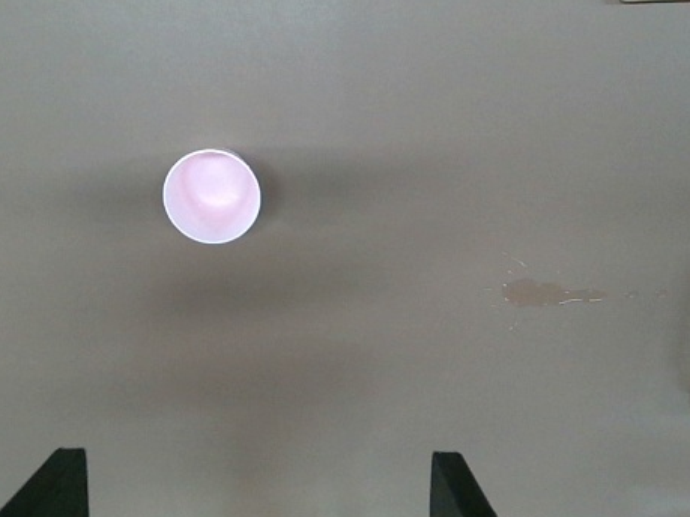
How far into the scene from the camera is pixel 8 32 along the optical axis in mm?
459

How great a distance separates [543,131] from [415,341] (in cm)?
24.3

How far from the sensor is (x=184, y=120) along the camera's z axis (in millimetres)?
508

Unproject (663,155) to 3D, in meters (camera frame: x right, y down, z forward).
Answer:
(0.311, -0.101, 0.591)

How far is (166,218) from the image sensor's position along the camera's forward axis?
0.535 meters

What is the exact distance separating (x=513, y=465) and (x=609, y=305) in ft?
0.703

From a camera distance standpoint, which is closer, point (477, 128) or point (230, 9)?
point (230, 9)

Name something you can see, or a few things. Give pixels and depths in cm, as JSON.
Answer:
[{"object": "cup", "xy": [214, 196], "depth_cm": 52.8}]

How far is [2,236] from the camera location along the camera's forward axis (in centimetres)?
51.5

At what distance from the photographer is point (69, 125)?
49.2 centimetres

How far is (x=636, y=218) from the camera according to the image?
610 millimetres

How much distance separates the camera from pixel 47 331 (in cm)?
55.2

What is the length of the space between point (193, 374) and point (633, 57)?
0.523m

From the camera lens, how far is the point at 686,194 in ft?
1.999

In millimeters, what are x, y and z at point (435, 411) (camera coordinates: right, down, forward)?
(97, 167, 651)

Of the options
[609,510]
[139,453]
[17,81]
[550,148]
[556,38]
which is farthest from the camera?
[609,510]

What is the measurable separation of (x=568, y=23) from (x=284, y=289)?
14.12 inches

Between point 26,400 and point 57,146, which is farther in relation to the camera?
point 26,400
